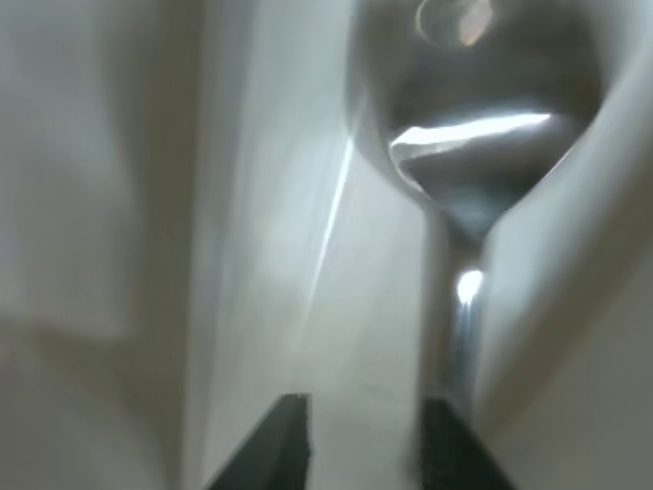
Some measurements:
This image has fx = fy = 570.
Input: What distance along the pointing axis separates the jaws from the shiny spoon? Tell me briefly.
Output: The shiny spoon: 4.2 cm.
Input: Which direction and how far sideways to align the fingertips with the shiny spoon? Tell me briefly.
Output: 2.7 cm right, roughly.
